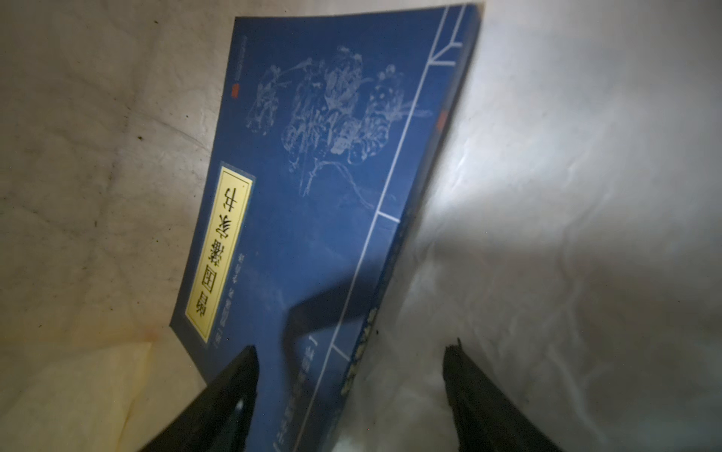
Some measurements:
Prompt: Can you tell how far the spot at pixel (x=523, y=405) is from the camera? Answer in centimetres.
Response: About 8.3cm.

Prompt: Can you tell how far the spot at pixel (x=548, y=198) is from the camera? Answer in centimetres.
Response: About 7.9cm.

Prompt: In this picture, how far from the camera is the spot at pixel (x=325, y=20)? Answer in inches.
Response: About 4.3in.

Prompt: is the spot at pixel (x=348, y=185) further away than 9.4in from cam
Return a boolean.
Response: False

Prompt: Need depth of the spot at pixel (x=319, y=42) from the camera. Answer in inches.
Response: About 4.4in.

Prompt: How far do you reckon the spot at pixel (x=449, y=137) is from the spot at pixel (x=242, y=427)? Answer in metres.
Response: About 0.118m.

